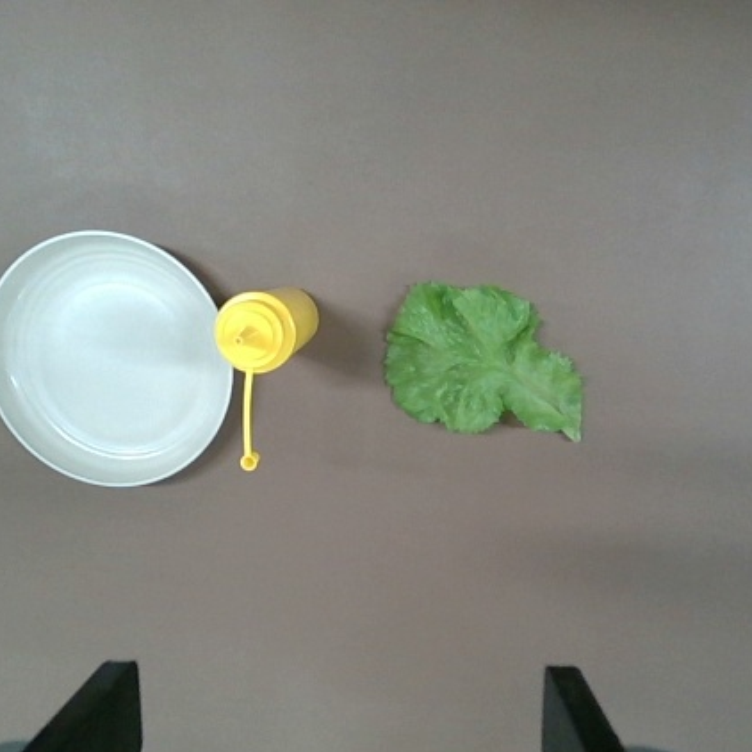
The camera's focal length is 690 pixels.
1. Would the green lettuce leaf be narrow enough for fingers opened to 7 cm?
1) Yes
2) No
2
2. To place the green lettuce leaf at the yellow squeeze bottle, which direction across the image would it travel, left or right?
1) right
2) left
2
